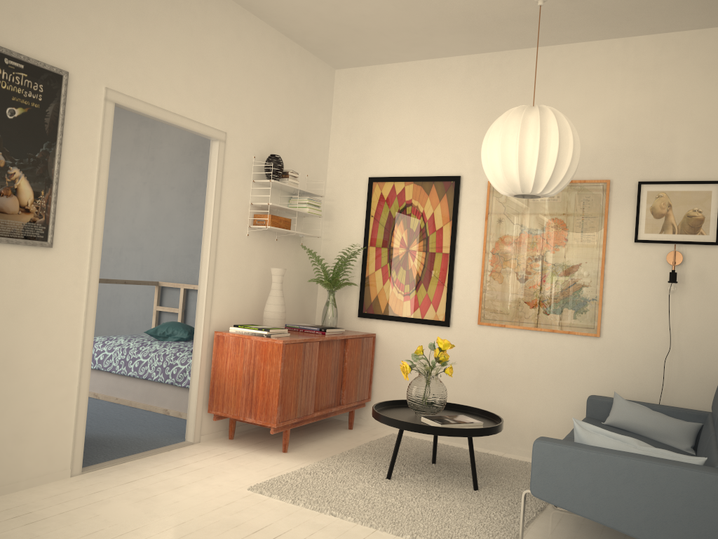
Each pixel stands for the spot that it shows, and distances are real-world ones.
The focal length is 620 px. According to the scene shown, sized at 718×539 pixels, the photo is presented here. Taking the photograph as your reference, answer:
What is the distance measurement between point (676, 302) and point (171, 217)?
175 inches

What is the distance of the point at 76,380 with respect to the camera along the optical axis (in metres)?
3.21

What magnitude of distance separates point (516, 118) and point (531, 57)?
4.47ft

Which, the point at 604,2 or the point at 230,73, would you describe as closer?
the point at 604,2

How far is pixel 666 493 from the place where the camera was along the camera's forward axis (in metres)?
2.36

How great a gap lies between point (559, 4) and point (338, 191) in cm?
220

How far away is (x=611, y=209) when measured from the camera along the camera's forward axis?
13.6 ft

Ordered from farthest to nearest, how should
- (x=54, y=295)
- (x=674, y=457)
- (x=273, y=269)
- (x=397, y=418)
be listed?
1. (x=273, y=269)
2. (x=397, y=418)
3. (x=54, y=295)
4. (x=674, y=457)

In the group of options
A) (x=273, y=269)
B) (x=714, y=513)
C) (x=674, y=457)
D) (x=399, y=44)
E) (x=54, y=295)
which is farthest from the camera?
(x=399, y=44)

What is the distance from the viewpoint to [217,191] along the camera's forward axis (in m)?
4.05

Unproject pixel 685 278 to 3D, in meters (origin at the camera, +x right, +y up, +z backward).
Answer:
(2.06, -0.08, -3.93)

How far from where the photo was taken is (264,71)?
4.43m

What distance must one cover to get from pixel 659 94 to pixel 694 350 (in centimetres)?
166

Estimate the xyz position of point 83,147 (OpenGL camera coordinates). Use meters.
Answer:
(-1.40, 0.60, -3.17)

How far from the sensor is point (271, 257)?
4.62 metres

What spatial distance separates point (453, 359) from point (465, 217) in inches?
41.7

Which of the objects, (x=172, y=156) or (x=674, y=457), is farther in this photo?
(x=172, y=156)

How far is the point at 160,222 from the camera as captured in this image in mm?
6133

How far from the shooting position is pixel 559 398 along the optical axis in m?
4.24

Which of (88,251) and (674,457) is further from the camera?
(88,251)

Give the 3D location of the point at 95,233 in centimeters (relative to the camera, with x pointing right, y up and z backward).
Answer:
(-138, 16, -325)

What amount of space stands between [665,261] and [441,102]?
1.98 meters

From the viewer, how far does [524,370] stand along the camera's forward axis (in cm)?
436
